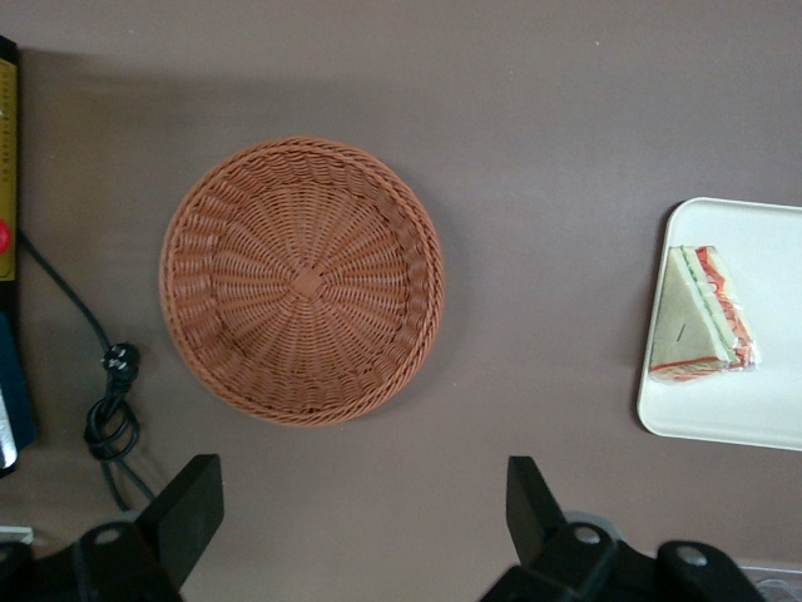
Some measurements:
Query: Would swinging the camera left bring the sandwich closer to the middle of the image?
Result: No.
Query: If the sandwich were shoved to the left across the picture, would it head toward the middle or the edge?
Result: The middle.
